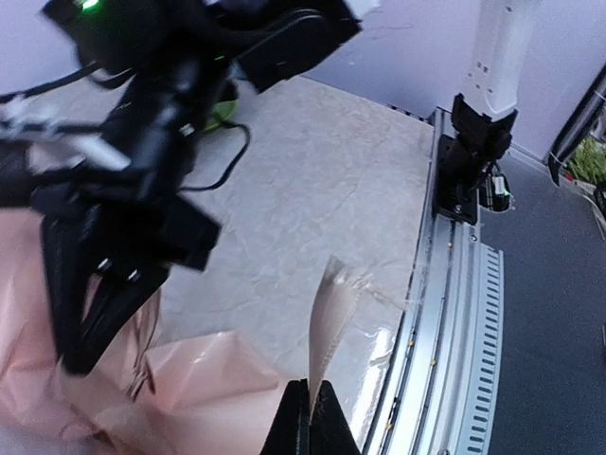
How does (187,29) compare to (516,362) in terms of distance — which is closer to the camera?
(187,29)

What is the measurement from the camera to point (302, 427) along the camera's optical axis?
0.232 ft

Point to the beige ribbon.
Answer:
[327,308]

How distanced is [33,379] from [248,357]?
16.4 centimetres

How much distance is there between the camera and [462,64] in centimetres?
55.0

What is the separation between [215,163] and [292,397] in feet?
1.244

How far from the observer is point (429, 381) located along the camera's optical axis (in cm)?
29.0

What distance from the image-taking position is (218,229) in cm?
16.9

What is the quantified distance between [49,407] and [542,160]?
2.824 feet

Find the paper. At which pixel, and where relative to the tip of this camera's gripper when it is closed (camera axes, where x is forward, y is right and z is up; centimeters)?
(204, 384), offset (12.4, -7.4, -6.2)

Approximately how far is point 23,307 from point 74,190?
0.140 meters

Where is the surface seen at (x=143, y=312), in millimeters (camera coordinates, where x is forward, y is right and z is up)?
(233, -124, -65)

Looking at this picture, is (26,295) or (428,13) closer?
(26,295)

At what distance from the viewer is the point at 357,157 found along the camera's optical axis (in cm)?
47.5

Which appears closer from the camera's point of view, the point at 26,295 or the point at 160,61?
the point at 160,61

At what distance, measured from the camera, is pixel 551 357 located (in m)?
0.314

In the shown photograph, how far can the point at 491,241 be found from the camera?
1.363 feet

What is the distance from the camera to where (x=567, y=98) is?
0.480 m

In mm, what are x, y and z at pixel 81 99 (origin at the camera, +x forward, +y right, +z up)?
(474, -395, 229)

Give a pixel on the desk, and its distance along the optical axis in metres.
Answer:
(322, 180), 0.433 metres
